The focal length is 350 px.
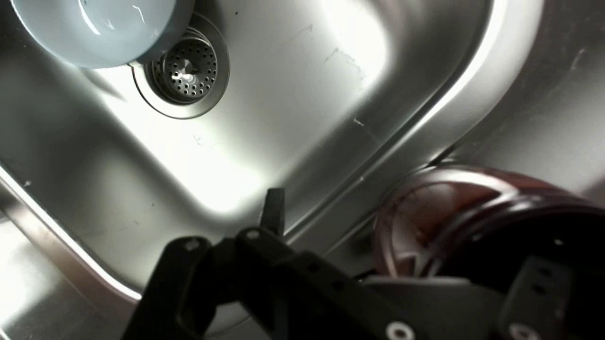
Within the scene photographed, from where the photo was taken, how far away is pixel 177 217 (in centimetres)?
39.1

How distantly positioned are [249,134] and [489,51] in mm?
256

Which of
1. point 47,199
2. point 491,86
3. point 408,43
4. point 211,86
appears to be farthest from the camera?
point 211,86

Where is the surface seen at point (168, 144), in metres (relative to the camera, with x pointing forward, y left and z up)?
(0.412, 0.162, 0.032)

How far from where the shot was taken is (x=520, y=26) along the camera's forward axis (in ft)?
0.66

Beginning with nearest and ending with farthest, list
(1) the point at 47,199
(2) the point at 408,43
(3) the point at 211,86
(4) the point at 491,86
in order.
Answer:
(4) the point at 491,86, (1) the point at 47,199, (2) the point at 408,43, (3) the point at 211,86

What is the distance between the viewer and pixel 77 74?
1.360ft

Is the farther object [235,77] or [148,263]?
[235,77]

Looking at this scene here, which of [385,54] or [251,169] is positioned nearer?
[385,54]

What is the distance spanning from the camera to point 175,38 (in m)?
0.36

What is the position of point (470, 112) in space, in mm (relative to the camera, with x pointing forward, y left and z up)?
(212, -101, 36)

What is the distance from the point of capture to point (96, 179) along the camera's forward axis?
36.3 cm

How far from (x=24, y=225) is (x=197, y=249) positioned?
0.856ft

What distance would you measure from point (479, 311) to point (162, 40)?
0.35 metres

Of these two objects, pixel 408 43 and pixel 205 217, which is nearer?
pixel 408 43

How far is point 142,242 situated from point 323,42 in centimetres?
26.9

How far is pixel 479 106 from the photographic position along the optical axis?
0.692 feet

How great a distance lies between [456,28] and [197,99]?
0.28 m

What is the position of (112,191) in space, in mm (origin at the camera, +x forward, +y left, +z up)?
(363, 201, -21)

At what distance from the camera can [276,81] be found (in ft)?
1.24

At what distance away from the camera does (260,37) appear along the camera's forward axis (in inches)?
14.61

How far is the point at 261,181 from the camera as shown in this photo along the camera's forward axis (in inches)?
15.71

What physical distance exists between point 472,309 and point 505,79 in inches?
6.64
